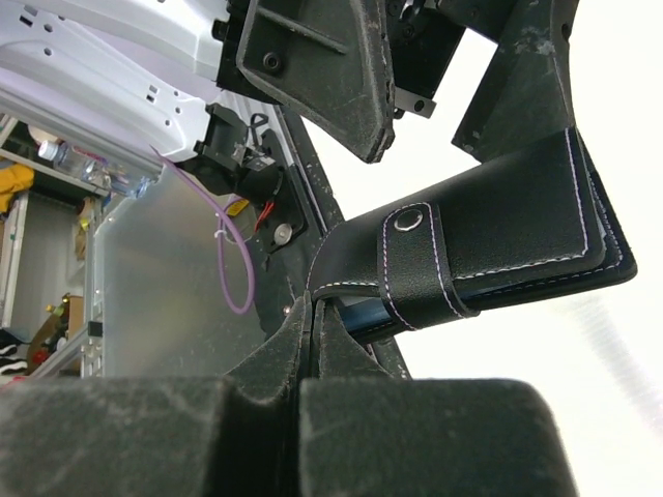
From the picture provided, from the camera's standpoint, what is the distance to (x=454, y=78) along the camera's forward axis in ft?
1.439

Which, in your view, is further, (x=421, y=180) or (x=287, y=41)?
(x=421, y=180)

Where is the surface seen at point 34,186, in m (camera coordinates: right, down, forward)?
(-1.765, -0.376, 2.366)

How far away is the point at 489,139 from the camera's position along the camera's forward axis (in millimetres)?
188

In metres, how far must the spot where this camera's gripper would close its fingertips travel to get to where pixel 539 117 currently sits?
0.120

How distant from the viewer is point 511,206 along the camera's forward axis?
107mm

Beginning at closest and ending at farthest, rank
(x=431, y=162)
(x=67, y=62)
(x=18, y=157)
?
(x=67, y=62)
(x=431, y=162)
(x=18, y=157)

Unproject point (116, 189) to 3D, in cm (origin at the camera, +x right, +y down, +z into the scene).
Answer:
(-43.6, -12.2, 80.9)

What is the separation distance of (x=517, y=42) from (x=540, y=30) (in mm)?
11

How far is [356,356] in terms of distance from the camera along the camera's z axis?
0.089 metres

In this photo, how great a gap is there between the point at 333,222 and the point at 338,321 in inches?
14.83

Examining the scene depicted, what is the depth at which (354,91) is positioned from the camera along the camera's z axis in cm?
11.8

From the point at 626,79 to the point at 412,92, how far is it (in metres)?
0.244

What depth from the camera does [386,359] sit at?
393 mm

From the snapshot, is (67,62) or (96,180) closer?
(67,62)

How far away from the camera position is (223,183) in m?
0.492

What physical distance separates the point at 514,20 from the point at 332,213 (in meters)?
0.326

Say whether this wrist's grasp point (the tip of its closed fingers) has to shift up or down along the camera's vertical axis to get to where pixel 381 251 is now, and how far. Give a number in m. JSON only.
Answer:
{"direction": "up", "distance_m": 0.020}

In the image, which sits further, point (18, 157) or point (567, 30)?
point (18, 157)

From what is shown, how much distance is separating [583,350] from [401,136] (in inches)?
11.13

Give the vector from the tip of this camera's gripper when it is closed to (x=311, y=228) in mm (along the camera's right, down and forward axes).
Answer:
(-22, -47, 354)

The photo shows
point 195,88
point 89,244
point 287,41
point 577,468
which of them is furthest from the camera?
point 89,244

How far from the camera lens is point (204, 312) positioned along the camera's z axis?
1.918 ft

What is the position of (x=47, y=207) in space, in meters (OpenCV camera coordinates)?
(-1.757, -0.264, 2.459)

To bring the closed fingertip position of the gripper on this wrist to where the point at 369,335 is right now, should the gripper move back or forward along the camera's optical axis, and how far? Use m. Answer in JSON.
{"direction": "back", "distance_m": 0.019}

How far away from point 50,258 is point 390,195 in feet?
8.257

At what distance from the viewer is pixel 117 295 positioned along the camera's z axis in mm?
763
